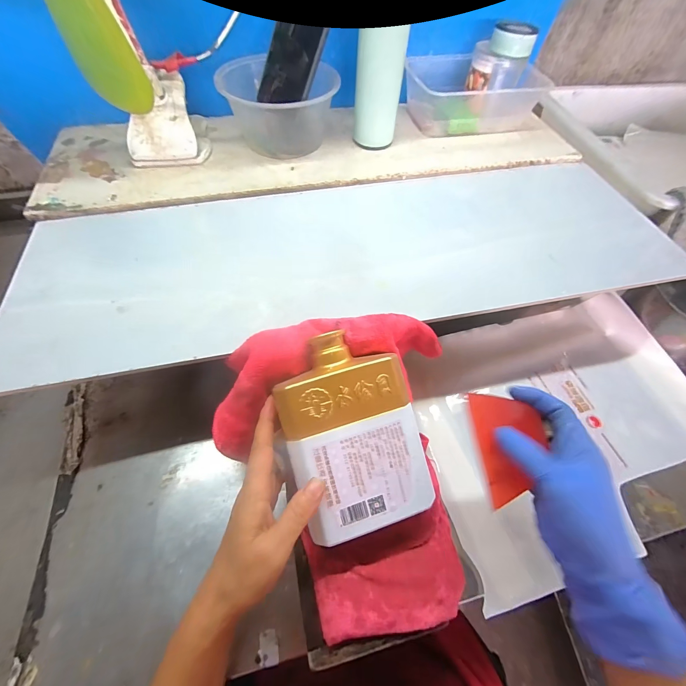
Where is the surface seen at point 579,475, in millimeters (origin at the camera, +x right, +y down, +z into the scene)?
(169, 94, 226)

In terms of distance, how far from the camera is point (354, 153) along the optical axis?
1.600ft

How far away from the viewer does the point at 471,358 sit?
1.506ft

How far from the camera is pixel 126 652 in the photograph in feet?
0.91

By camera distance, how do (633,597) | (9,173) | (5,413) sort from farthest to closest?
1. (9,173)
2. (5,413)
3. (633,597)

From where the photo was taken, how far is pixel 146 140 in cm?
42.0

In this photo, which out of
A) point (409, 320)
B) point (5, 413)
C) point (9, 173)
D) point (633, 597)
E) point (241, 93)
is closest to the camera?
point (633, 597)

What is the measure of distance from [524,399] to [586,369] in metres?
0.26

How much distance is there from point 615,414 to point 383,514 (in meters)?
0.36

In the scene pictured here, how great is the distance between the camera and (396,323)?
1.011ft

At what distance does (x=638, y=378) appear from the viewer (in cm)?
43.6

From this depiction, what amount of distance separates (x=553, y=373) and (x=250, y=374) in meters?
0.41

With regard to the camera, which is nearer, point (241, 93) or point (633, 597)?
point (633, 597)

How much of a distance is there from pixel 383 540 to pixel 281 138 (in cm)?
50.3

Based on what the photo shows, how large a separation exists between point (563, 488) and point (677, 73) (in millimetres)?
985

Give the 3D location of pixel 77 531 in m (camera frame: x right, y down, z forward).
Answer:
(-0.278, 0.198, 0.333)

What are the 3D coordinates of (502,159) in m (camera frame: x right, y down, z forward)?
(0.246, -0.285, 0.491)

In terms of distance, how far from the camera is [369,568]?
0.898 feet

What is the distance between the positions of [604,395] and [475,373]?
0.17 meters

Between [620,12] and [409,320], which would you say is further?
[620,12]

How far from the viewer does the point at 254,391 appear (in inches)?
11.05

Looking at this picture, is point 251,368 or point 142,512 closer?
point 251,368

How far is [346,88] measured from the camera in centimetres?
44.5
